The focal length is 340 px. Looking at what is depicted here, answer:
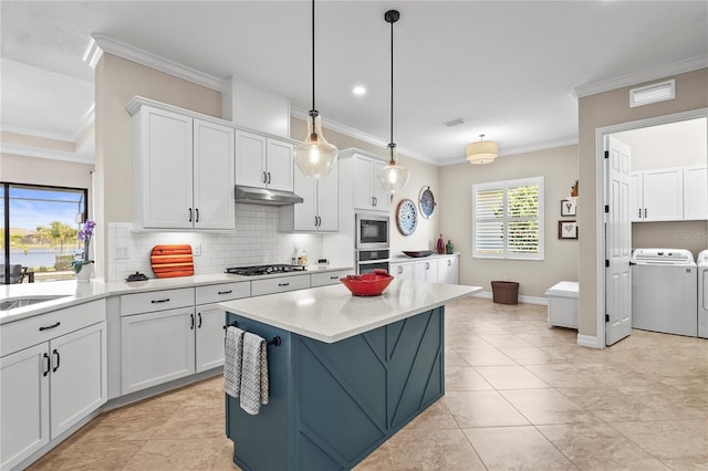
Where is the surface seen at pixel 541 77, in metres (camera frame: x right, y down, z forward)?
(2.02, -1.70, 3.69)

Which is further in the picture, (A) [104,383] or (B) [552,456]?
(A) [104,383]

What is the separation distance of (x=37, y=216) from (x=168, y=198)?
4.27 m

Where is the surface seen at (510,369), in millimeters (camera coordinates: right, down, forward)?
(1521, 1306, 3328)

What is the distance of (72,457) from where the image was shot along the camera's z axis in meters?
2.04

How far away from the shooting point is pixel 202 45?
3.01 metres

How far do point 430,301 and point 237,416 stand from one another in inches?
51.9

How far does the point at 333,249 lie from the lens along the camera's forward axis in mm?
4758

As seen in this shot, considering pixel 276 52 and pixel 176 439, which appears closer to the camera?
pixel 176 439

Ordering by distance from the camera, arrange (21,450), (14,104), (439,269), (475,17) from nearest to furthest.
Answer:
(21,450), (475,17), (14,104), (439,269)

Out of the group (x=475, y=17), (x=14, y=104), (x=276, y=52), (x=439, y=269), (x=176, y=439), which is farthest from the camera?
(x=439, y=269)

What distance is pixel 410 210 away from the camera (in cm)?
670

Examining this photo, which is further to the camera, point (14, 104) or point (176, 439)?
point (14, 104)

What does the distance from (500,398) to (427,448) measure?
96 cm

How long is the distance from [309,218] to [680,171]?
495cm

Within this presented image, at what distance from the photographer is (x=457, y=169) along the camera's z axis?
24.2ft

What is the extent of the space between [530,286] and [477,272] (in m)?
1.03

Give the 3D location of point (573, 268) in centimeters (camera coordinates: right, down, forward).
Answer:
(383, 57, 597)

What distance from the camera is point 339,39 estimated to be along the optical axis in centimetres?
293

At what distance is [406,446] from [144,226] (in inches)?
104

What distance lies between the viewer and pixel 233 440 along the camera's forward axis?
201 centimetres

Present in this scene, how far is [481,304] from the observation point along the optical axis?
6.42 m

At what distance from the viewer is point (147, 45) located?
2.99 meters
